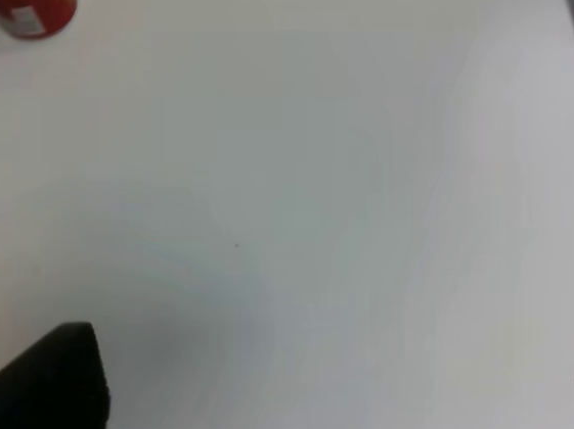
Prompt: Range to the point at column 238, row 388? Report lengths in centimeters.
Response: 40.1

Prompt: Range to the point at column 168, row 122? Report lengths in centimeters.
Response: 48.2

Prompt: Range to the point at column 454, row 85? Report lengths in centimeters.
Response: 49.1

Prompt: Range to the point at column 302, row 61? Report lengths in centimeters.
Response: 50.2

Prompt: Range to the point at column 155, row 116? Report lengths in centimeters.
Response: 48.4

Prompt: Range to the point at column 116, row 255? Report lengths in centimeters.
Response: 43.9

